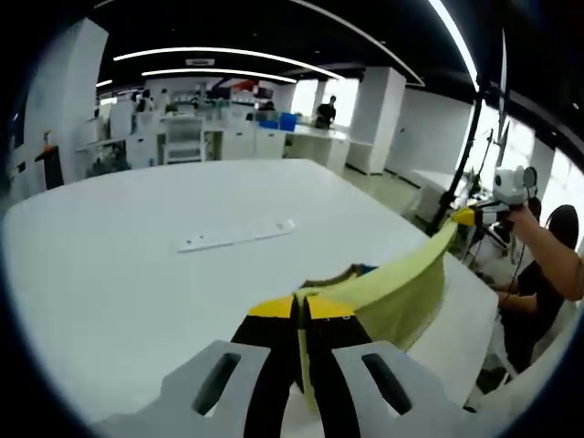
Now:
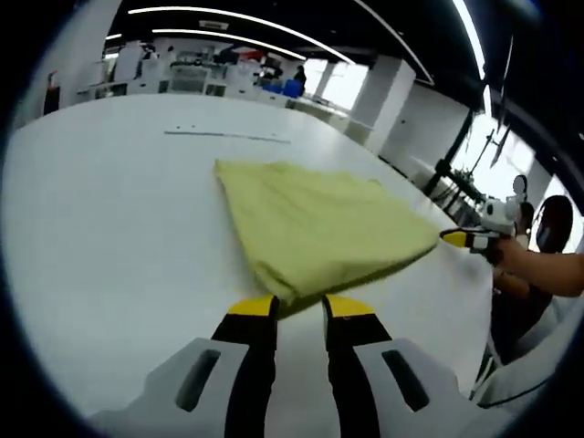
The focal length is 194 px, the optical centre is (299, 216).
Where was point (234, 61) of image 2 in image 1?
[227, 95]
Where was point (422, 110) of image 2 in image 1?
[419, 115]
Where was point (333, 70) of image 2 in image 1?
[325, 88]
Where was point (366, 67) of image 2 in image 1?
[356, 81]
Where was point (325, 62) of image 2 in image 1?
[315, 81]
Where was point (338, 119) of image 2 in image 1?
[339, 143]
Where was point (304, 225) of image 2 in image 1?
hidden
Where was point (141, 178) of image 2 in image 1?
[181, 325]
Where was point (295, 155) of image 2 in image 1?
[302, 254]
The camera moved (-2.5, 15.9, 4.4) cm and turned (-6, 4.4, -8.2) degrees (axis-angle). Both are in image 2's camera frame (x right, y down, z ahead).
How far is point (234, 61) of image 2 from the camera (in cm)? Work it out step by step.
Match in image 1: (227, 95)
Lens distortion: too large to triangulate
Depth by eye: about 421.7 cm
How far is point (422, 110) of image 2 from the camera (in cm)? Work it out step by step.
Match in image 1: (419, 115)
Lens distortion: too large to triangulate
Depth by eye: about 340.0 cm
